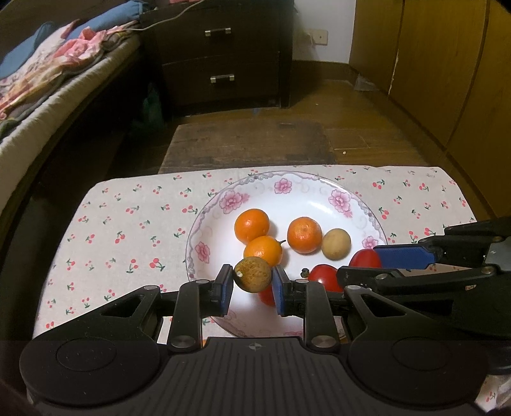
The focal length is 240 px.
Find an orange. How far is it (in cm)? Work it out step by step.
Location: (304, 231)
Opposite edges: (304, 216), (304, 253)
Size in the image = 253 - 216 = 37 px
True size ≈ 3.5 cm
Distance = focal length * true size / size in the image = 240 * 3.5 / 37 = 22.7 cm
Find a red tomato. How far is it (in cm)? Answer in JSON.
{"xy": [366, 257], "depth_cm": 16.7}
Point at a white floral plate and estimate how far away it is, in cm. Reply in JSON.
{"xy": [286, 195], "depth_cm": 26.7}
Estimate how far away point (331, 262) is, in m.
0.22
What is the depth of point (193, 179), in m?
0.30
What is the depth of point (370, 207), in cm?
27.0
